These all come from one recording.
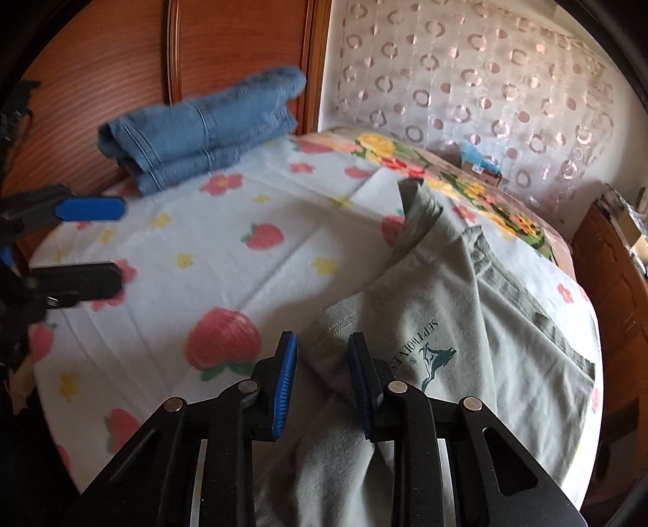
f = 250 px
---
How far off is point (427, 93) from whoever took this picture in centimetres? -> 152 centimeters
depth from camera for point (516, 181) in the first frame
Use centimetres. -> 154 centimeters
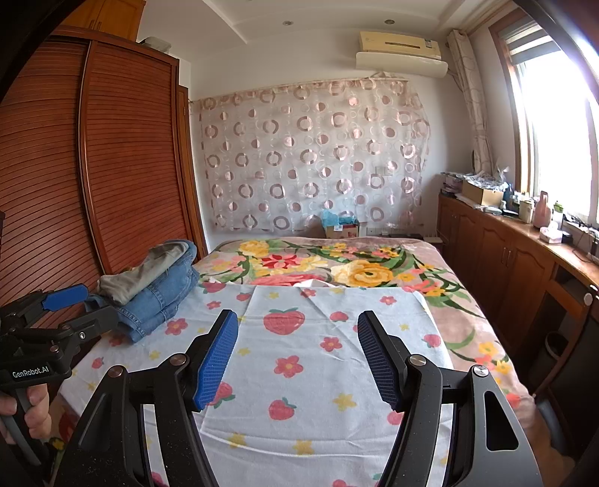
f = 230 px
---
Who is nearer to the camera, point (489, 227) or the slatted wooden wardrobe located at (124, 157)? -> the slatted wooden wardrobe located at (124, 157)
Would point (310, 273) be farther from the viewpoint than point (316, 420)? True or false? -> true
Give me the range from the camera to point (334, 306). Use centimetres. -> 53 centimeters
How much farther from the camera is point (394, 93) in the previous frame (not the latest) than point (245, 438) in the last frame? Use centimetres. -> 140 centimeters
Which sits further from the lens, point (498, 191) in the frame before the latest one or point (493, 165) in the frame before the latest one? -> point (493, 165) in the frame before the latest one
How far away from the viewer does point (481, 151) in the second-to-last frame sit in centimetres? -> 160 centimeters
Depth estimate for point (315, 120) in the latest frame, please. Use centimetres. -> 194 centimeters
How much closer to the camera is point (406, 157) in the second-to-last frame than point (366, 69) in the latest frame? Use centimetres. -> 47 centimeters
